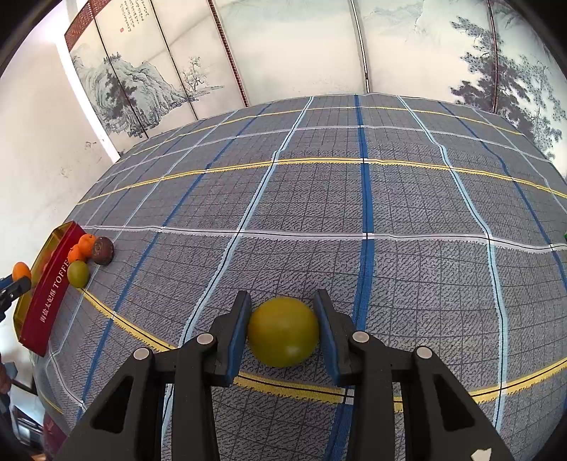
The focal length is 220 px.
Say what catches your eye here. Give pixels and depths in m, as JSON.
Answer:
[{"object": "yellow-green round fruit", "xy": [282, 331], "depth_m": 0.091}, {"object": "plaid tablecloth", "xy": [354, 198], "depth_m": 0.178}]

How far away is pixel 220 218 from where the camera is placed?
204 millimetres

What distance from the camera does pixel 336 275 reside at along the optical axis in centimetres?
13.6

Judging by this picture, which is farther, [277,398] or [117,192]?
[117,192]

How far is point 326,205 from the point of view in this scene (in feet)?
0.589

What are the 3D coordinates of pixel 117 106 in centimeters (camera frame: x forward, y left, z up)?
(101.5, 120.4, 97.6)

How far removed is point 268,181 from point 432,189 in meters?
0.166

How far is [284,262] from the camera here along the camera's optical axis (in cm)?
15.3

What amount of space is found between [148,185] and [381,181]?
0.354 metres

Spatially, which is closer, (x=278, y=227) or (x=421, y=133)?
(x=278, y=227)

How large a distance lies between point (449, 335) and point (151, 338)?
20.3cm

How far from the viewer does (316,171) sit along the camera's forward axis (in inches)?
8.52

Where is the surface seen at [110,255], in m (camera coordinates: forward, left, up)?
(0.209, 0.214, -0.018)

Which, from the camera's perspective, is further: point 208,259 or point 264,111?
point 264,111

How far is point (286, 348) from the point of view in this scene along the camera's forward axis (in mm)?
89

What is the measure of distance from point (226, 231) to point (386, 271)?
0.135 meters

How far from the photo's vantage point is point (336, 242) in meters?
0.153

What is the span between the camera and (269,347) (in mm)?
91
